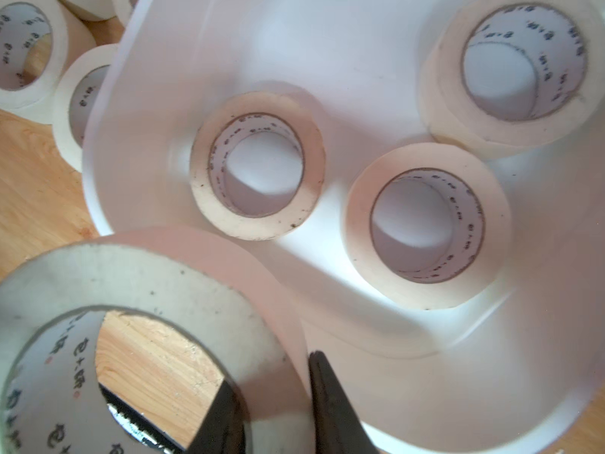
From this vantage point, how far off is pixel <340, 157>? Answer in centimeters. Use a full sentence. The estimated depth of pixel <340, 157> from the camera is 23.2 centimeters.
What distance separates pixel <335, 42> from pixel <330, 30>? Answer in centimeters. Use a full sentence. Going straight from pixel <335, 42> to pixel <330, 30> covers 1.2 centimeters.
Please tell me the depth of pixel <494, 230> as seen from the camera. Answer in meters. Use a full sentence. Pixel <494, 230> lies at roughly 0.196 meters from the camera.
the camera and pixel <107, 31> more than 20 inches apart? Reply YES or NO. NO
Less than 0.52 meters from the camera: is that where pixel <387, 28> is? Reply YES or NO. YES
